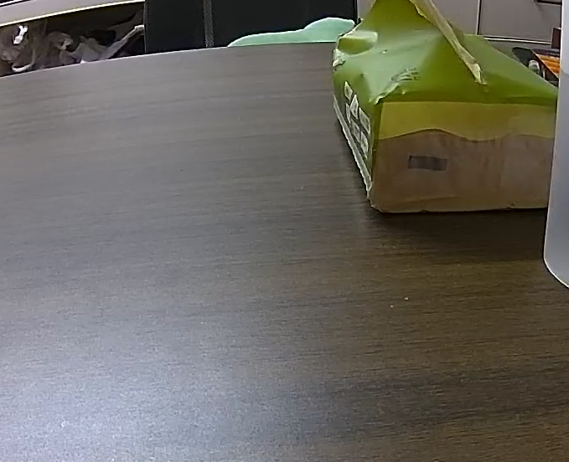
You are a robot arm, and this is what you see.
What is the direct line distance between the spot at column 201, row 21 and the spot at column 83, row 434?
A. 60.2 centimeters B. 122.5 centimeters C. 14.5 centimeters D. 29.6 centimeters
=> B.
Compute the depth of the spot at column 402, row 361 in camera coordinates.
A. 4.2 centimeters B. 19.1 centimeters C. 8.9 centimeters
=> B.
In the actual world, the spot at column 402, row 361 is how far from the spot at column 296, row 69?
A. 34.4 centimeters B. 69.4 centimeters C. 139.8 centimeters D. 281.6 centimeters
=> A.
